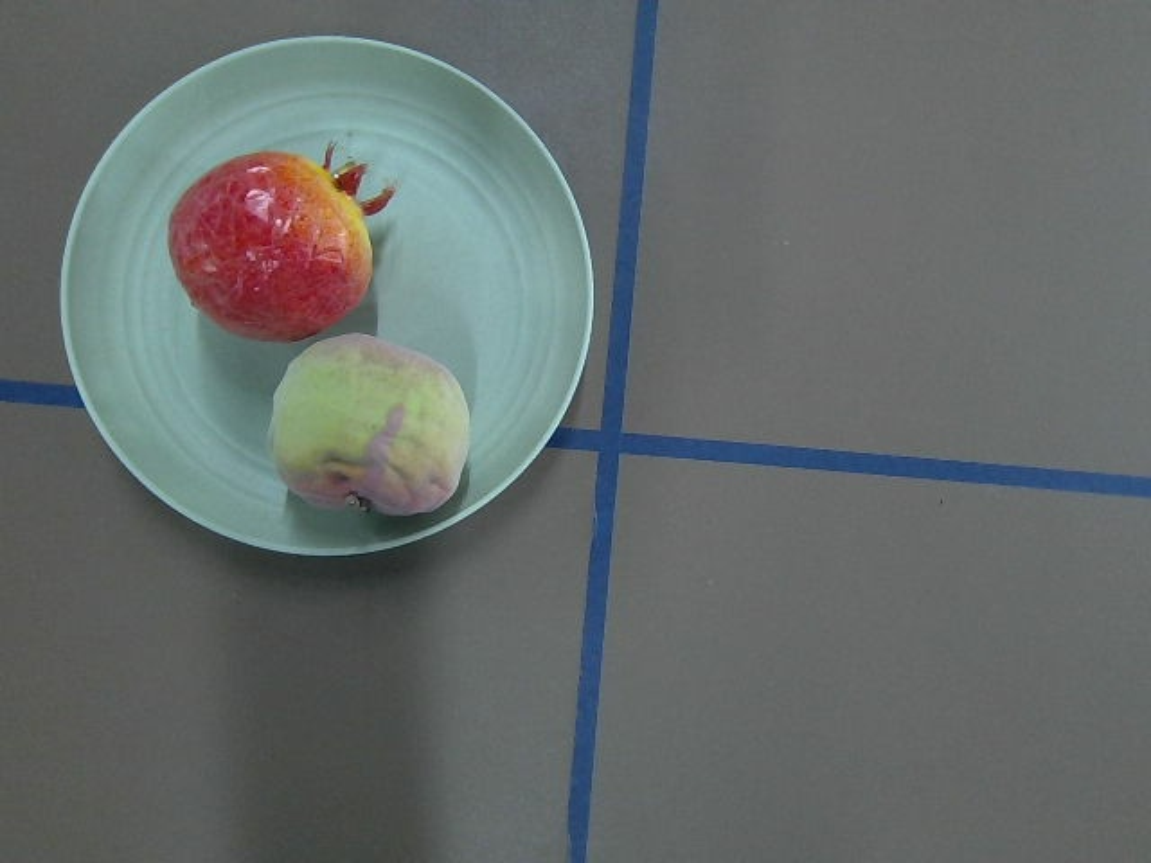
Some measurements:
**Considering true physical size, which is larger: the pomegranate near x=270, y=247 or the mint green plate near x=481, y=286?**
mint green plate

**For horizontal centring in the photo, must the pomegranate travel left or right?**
right

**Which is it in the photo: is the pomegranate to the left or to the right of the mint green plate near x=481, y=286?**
left

